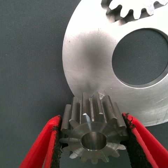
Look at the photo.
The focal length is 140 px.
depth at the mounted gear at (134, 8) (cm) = 7.7
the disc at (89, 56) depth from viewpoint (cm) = 11.5
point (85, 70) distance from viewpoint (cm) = 12.0
